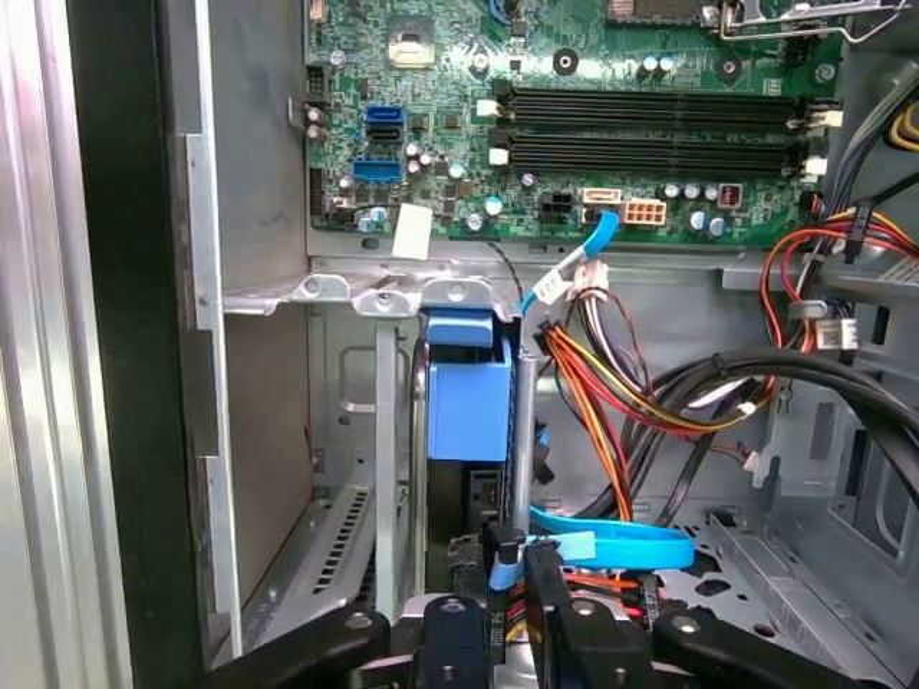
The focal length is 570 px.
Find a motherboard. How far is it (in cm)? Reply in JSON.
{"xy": [514, 118], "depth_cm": 26.3}
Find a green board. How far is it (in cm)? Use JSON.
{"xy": [441, 89], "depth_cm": 26.7}
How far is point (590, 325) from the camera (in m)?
0.277
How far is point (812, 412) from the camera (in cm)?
25.0
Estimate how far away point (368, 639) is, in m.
0.100
